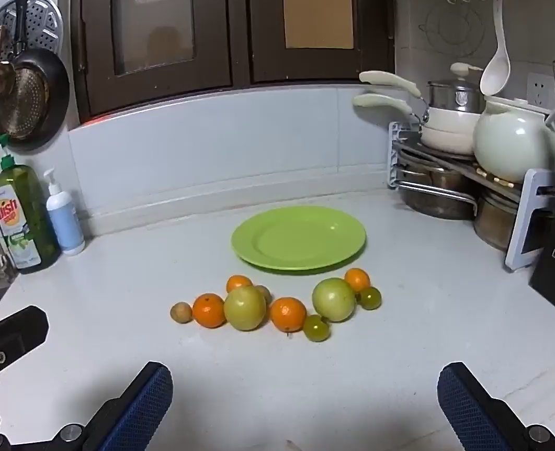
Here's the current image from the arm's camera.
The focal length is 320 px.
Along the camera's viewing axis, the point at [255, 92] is 0.63 metres out.
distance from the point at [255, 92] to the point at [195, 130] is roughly 0.14 metres
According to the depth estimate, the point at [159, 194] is 0.68 metres from the camera.
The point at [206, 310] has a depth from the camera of 0.36 metres.
